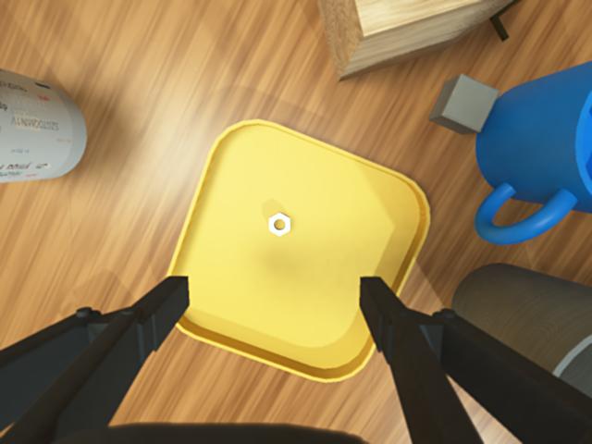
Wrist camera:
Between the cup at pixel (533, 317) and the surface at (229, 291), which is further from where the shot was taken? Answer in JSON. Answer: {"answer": "surface at (229, 291)"}
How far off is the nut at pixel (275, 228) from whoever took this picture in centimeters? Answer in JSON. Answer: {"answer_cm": 23.4}
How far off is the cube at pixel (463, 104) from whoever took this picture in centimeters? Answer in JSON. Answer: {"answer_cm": 20.5}
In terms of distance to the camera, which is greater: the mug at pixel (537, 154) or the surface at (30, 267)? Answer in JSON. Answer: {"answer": "surface at (30, 267)"}
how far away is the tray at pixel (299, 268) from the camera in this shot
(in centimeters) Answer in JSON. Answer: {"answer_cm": 24.5}
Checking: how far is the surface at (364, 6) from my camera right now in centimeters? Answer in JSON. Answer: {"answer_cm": 14.0}
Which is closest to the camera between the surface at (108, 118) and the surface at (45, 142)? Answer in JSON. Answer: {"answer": "surface at (45, 142)"}
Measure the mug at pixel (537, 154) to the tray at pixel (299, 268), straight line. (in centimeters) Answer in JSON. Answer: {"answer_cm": 15.0}
